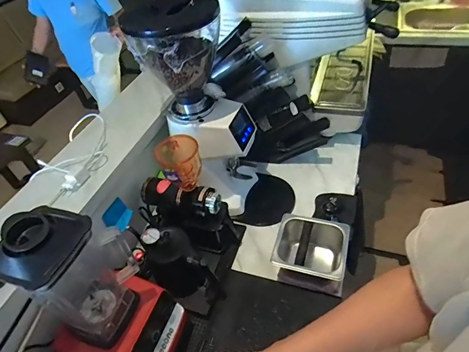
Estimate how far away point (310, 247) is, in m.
0.805
